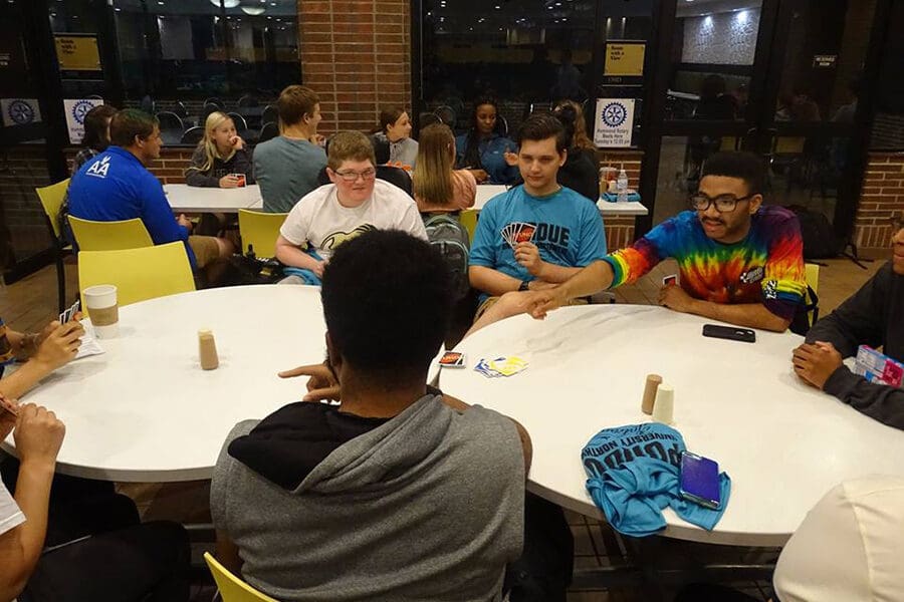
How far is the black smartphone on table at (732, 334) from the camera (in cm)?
215.4
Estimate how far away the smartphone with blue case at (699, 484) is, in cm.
133.7
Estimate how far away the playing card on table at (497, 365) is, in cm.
189.4
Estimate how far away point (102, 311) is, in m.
2.066
